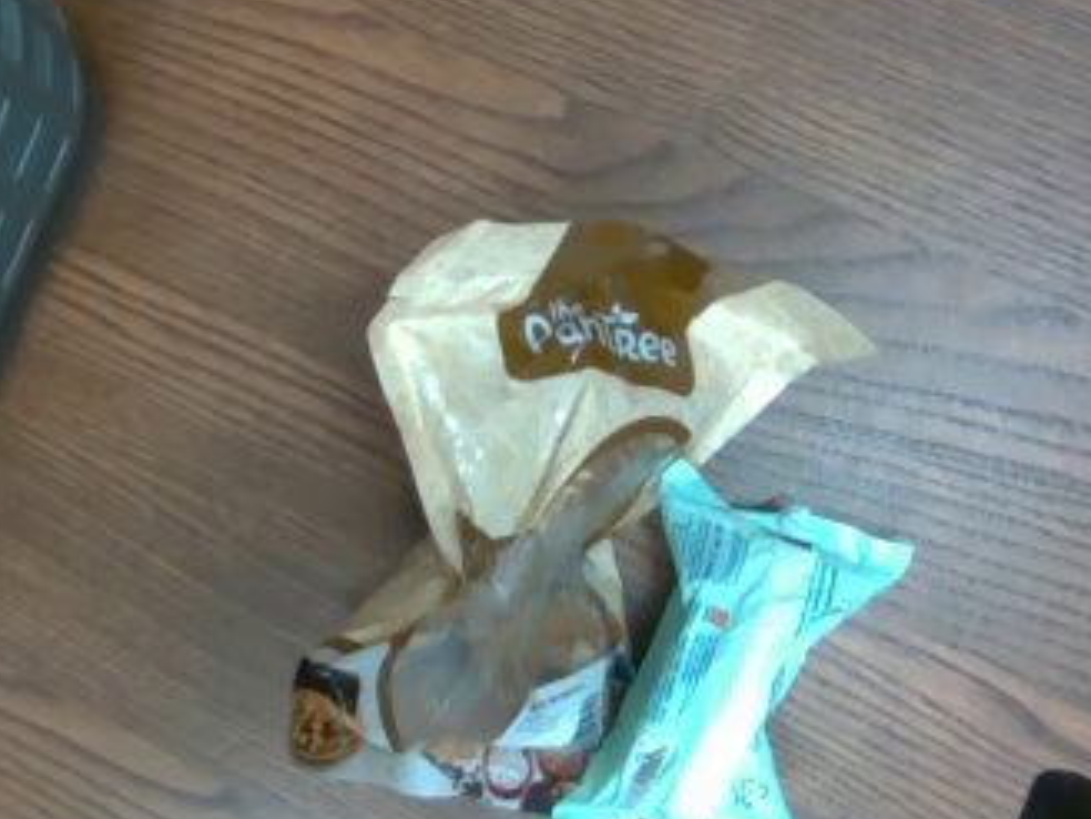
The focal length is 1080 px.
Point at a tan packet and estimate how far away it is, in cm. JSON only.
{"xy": [583, 357], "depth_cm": 31.3}
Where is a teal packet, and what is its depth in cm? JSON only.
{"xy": [776, 567], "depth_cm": 33.4}
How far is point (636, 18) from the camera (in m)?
0.379
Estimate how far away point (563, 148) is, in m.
0.384
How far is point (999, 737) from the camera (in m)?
0.366
